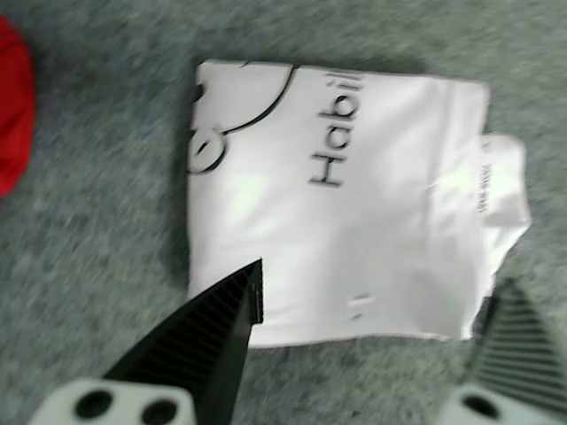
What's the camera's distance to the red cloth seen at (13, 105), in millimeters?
Maybe 209 mm.
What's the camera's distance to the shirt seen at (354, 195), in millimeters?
Maybe 205 mm.
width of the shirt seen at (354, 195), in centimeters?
Close to 18.0 cm.
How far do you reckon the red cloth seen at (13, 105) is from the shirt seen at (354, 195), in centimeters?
18.2 cm or so.
